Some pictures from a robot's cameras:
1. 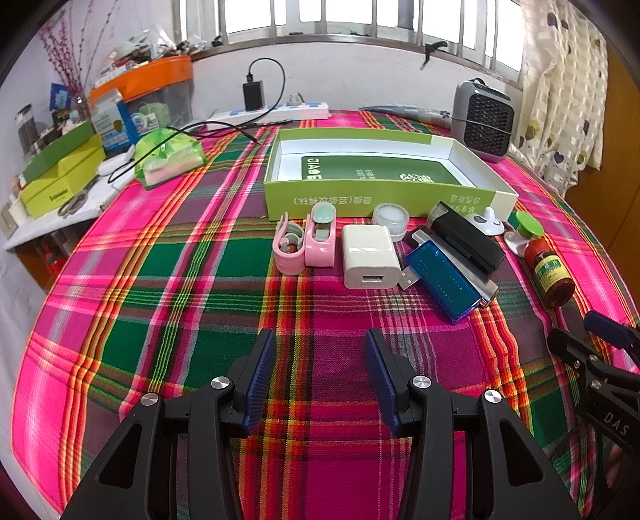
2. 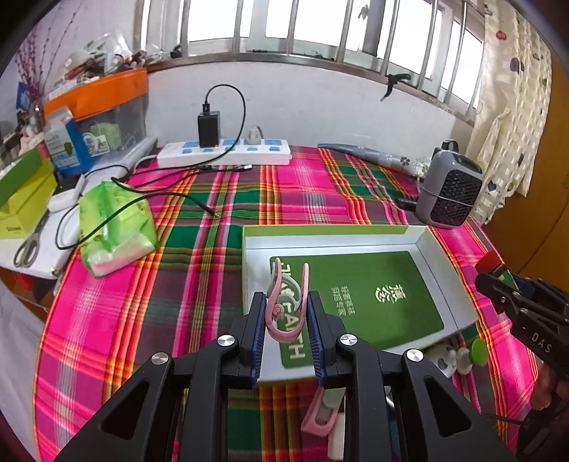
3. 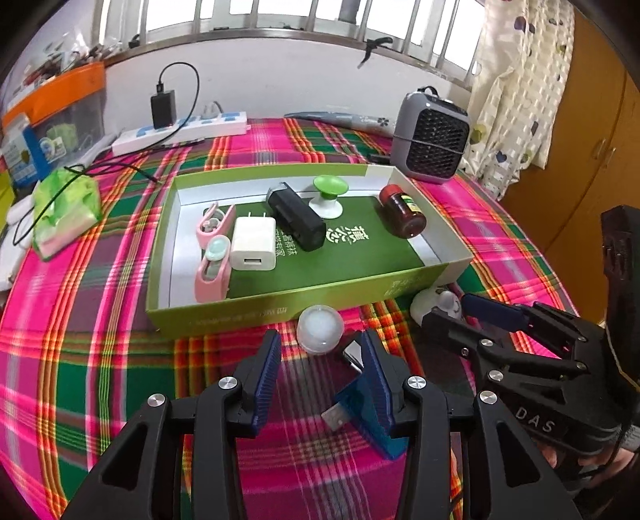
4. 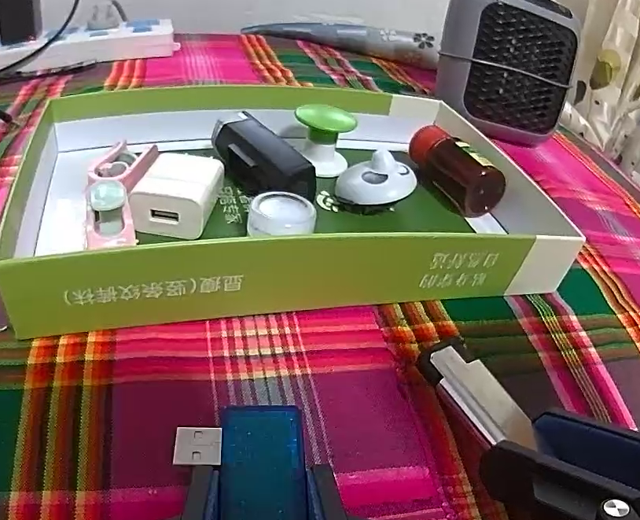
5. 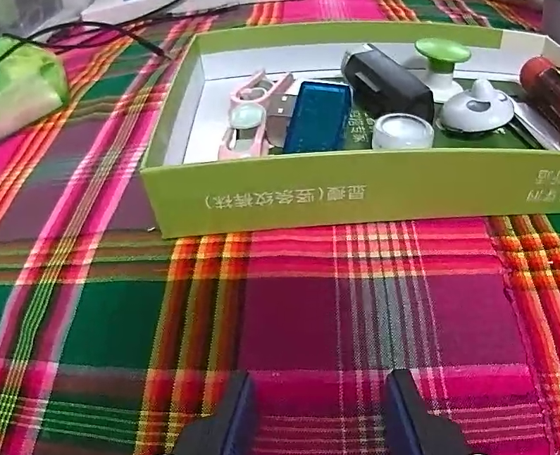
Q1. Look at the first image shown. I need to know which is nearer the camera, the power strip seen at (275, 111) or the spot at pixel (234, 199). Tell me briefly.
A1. Closer: the spot at pixel (234, 199)

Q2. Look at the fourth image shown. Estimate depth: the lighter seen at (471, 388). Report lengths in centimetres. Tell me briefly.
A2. I'd say 14.6 centimetres.

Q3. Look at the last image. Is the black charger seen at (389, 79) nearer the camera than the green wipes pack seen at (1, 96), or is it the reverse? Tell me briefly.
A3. The black charger, by the look of it.

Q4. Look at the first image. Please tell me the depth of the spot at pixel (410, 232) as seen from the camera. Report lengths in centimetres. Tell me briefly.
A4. About 17.3 centimetres from the camera.

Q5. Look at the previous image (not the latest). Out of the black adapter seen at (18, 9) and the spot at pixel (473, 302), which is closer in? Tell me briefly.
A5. Looks like the spot at pixel (473, 302).

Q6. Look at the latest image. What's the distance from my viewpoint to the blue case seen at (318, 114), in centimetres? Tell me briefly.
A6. I'd estimate 17.2 centimetres.

